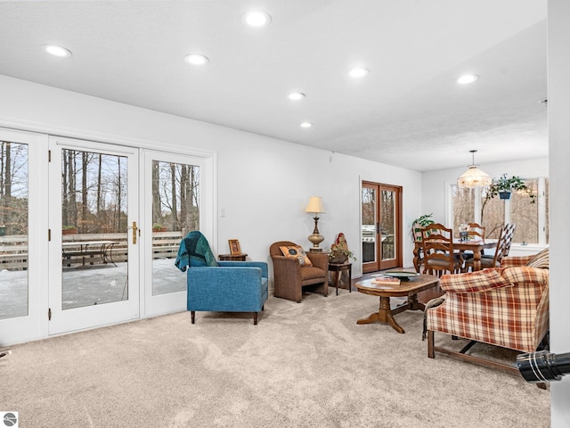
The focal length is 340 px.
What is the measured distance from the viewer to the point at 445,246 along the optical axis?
5.18 meters

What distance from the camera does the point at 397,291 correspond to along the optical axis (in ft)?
10.7

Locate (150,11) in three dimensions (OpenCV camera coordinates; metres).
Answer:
(-0.82, -1.24, 2.10)

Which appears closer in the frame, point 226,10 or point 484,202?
point 226,10

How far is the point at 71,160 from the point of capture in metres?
3.44

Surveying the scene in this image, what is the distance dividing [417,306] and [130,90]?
3.82 meters

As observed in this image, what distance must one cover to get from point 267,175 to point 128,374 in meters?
3.28

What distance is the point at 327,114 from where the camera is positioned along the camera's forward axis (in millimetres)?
4145

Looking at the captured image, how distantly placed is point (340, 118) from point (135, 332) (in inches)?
130

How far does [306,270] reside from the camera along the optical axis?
188 inches

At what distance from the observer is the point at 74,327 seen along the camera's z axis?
3393 millimetres

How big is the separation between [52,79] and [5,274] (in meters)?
1.77

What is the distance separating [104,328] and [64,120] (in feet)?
6.86

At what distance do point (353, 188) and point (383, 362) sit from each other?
4.37 meters

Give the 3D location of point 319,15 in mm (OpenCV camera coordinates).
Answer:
(214, -1236, 2150)

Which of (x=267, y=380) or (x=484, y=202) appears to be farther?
(x=484, y=202)

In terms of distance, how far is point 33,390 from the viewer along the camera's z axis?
2.21m

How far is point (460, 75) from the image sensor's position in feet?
9.89

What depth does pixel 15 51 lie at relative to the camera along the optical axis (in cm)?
258

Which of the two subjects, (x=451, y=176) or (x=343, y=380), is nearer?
(x=343, y=380)

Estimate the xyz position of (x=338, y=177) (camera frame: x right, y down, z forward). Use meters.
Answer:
(0.99, -0.66, 6.33)

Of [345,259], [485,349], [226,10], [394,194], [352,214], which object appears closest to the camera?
[226,10]

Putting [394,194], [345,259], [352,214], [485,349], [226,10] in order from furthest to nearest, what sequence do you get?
1. [394,194]
2. [352,214]
3. [345,259]
4. [485,349]
5. [226,10]
